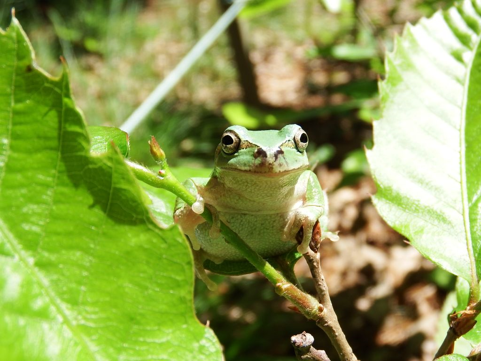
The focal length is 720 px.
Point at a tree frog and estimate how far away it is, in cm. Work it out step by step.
Pixel: (254, 197)
Edge pixels: (194, 252), (306, 146)
Span in pixels = √((306 − 194)² + (252 − 146)²) = 154 px
Real span ≈ 2.7 cm
Distance from the camera = focal length × real span ÷ span in pixels = 720 × 2.7 ÷ 154 = 12.6 cm
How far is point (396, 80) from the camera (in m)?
0.14
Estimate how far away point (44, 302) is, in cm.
9.4
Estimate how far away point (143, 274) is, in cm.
9.6
